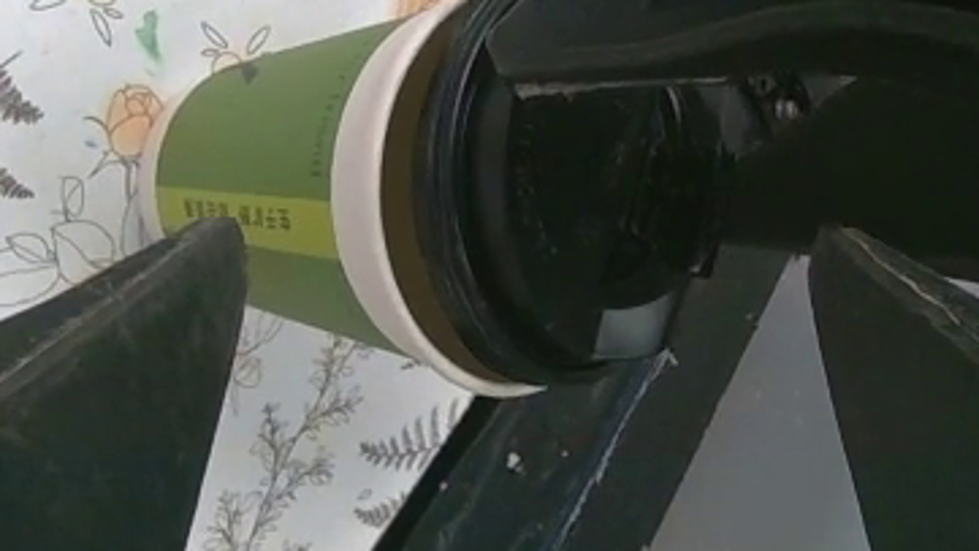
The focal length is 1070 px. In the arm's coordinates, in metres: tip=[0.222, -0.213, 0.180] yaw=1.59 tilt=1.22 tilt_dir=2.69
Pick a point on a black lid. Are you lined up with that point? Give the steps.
Black lid: pixel (568, 210)
Going straight down, the gripper lands at: (6, 241)
Error right in the image ≈ 0.050 m
Error up in the image ≈ 0.007 m
Image right, in the arm's axes = (cos(yaw), sin(yaw)) = (cos(1.59), sin(1.59)) = (-0.019, 1.000)
Image up, in the arm's axes = (-sin(yaw), cos(yaw)) = (-1.000, -0.019)
Move = error right · image right + error up · image up = 0.050 · (-0.019, 1.000) + 0.007 · (-1.000, -0.019) = (-0.008, 0.050) m
New position = tip + move = (0.222, -0.213) + (-0.008, 0.050) = (0.214, -0.163) m
Distance to move = √((-0.008)² + 0.050²) = 0.051 m
Lined up (within 0.02 m)? 0.051 ≥ 0.02, so no
